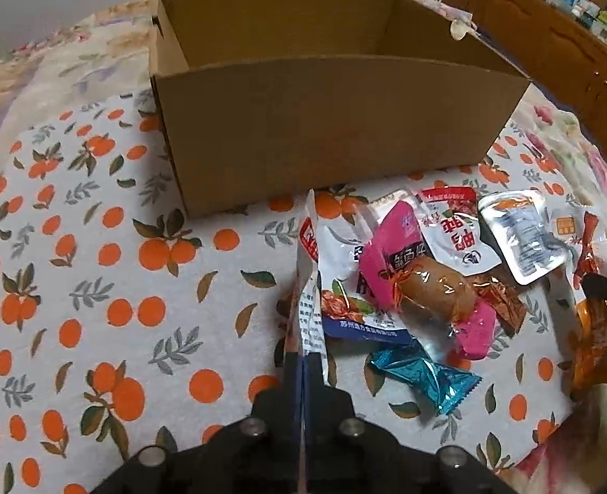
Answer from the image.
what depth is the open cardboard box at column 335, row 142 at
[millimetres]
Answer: 219mm.
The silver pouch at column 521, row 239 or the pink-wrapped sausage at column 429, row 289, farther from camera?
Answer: The silver pouch.
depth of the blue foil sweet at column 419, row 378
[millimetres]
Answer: 179mm.
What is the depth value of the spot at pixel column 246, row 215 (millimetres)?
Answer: 245mm.
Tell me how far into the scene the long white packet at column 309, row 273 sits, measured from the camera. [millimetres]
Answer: 155mm.
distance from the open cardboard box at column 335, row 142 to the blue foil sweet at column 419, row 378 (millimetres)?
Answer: 167mm.
